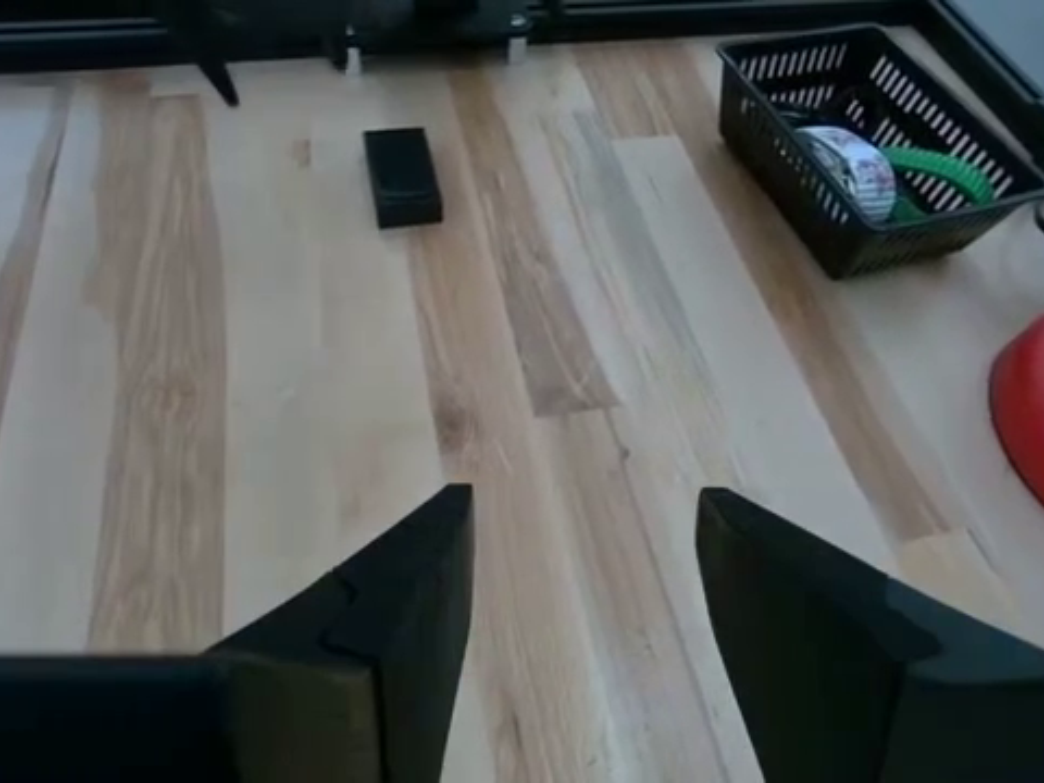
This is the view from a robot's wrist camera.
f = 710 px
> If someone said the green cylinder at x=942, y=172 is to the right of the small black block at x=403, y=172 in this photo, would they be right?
Yes
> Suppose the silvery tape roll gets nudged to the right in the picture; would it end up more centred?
No
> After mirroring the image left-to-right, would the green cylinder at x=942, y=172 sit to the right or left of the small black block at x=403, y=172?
Left
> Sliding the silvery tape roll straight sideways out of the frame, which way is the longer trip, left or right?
Left
